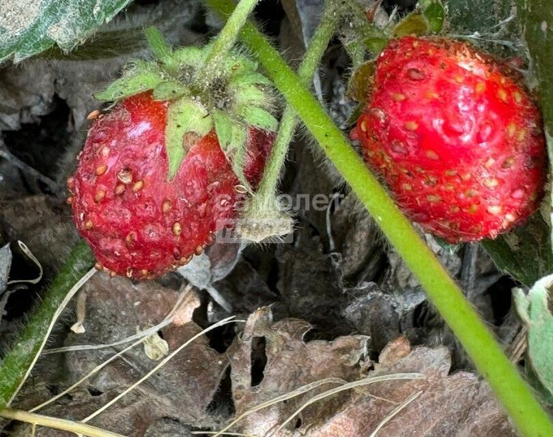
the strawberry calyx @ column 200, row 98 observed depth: 118 millimeters
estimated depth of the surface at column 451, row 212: 122 millimeters
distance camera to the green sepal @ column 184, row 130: 118 millimeters
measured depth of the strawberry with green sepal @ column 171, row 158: 119 millimeters
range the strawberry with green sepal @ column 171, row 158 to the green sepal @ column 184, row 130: 4 millimeters
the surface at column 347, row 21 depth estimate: 134 millimeters
